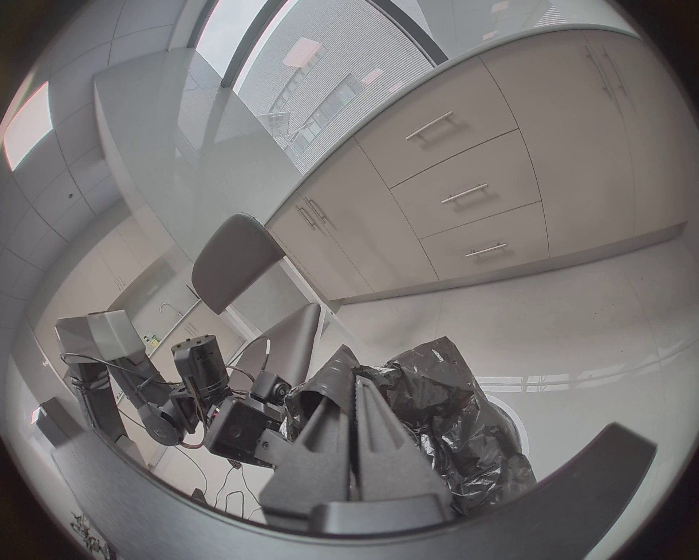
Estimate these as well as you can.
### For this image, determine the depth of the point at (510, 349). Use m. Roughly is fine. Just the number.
0.47

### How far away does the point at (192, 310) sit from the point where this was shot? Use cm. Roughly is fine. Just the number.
184

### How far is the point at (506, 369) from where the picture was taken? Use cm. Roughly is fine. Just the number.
44

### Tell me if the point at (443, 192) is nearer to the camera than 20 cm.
No

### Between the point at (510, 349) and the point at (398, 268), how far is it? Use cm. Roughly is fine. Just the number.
55

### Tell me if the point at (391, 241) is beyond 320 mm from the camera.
Yes

